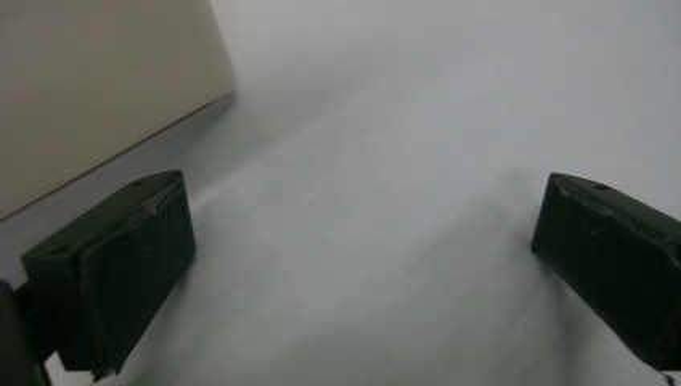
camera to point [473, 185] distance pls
I'd say 10.1 centimeters.
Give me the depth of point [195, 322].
Depth: 8.3 centimeters.
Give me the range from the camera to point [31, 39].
I'd say 6.5 centimeters.
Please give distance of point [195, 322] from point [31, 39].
That's roughly 6.7 centimeters.
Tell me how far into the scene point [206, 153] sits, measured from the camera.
Approximately 10.1 centimeters.
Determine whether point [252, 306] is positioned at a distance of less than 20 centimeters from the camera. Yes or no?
Yes.
